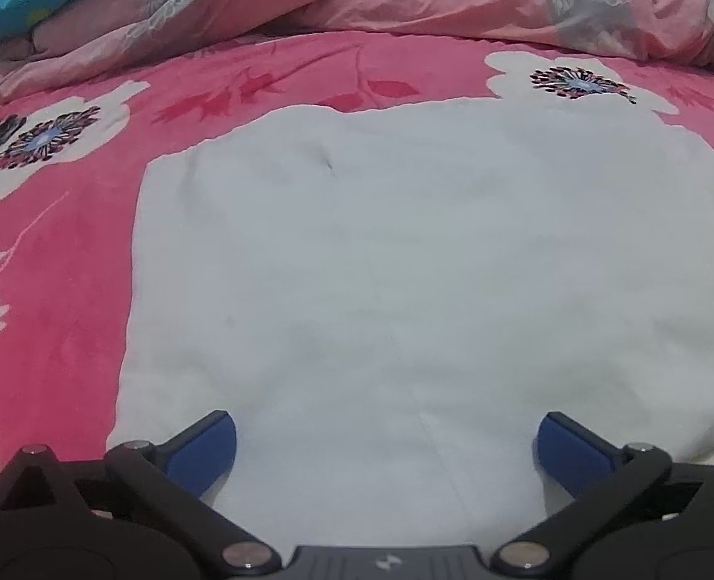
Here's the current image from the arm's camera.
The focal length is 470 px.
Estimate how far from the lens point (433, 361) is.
I'd estimate 6.4in.
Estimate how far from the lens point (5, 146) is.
I'd estimate 15.8in.
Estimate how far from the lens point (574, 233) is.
I'd estimate 8.3in.
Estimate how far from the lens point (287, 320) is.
I'd estimate 7.0in.
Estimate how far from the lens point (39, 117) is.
I'd estimate 17.4in.
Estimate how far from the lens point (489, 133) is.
I'd estimate 11.1in.
